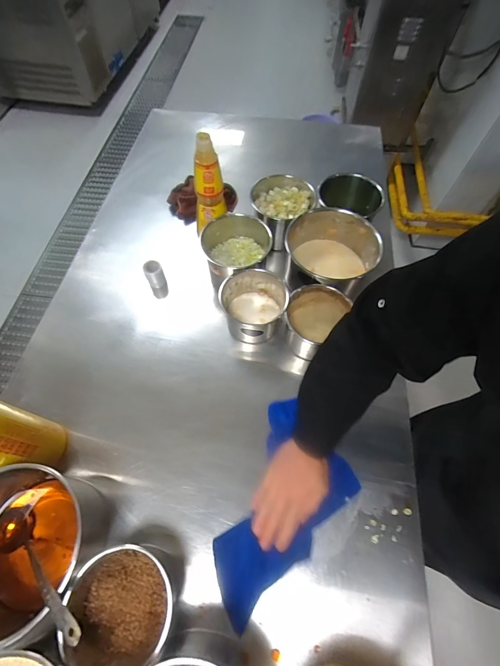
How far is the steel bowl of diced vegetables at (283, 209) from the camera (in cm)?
75.9
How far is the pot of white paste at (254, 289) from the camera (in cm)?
65.6
